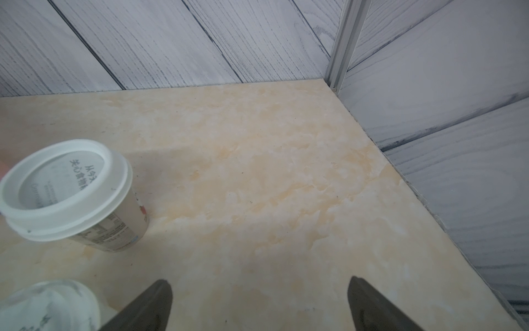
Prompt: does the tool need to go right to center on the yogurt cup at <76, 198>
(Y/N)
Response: N

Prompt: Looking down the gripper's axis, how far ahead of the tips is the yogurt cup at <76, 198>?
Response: Something like 35 mm.

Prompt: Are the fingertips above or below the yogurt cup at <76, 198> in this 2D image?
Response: In the 2D image, the fingertips are below the yogurt cup at <76, 198>.

